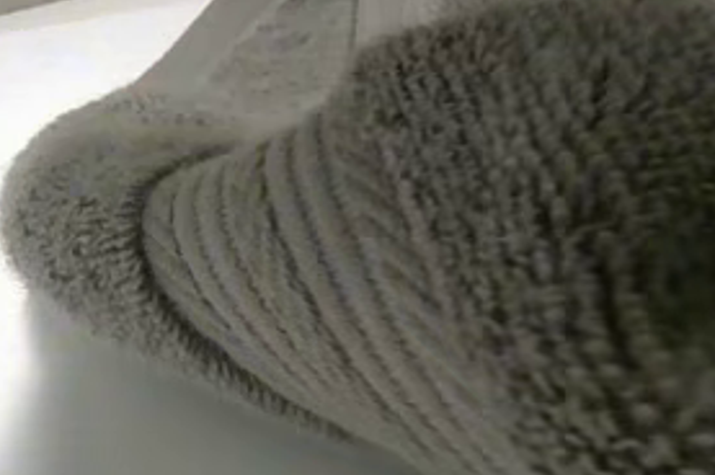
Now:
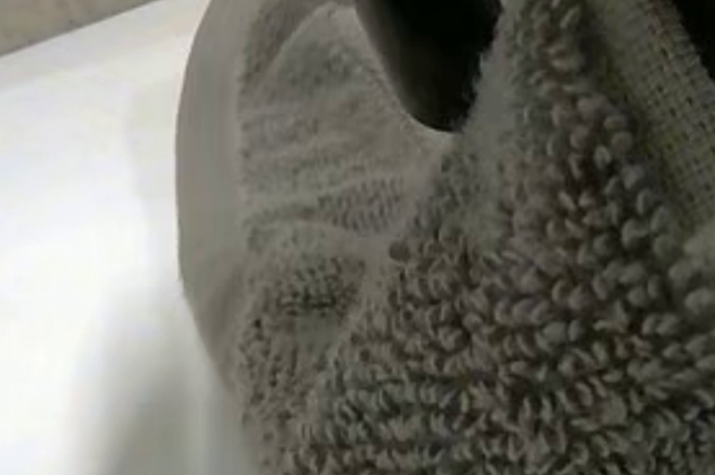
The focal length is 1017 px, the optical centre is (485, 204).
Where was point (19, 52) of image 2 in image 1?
[71, 0]
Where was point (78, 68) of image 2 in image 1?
[119, 20]
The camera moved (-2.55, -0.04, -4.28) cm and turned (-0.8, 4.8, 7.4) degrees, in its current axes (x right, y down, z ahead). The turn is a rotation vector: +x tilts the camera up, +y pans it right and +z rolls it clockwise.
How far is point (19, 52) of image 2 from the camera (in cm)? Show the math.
In image 1: (71, 0)
Lens distortion: small
With the camera's turn undone = (71, 0) rotated by (0.8, -4.8, -7.4) degrees = (-58, 40)
Disparity in x = -58 - 19 = -77 px
Pixels from centre = -58 - 485 = -543 px
Depth = (focal length * move right - pixels from centre * move ahead) / disparity = (1017 * (-2.55) - (-543) * (-4.28)) / (-77) = (-2593.35 - 2324.04) / (-77) = -4917.39 / (-77) = 63.9 cm
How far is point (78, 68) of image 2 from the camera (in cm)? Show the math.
In image 1: (119, 20)
Lens distortion: small
With the camera's turn undone = (119, 20) rotated by (0.8, -4.8, -7.4) degrees = (-4, 55)
Disparity in x = -4 - 78 = -82 px
Pixels from centre = -4 - 485 = -489 px
Depth = (focal length * move right - pixels from centre * move ahead) / disparity = (1017 * (-2.55) - (-489) * (-4.28)) / (-82) = (-2593.35 - 2092.92) / (-82) = -4686.27 / (-82) = 57.1 cm
